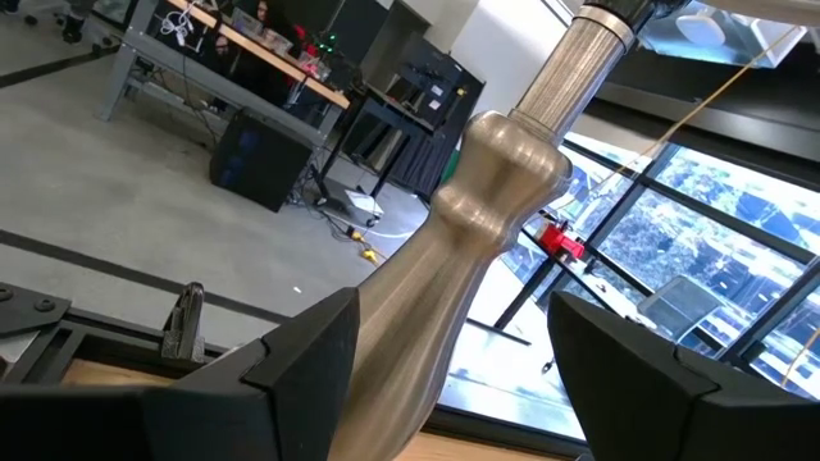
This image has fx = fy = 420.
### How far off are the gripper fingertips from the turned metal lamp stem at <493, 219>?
3.7 centimetres

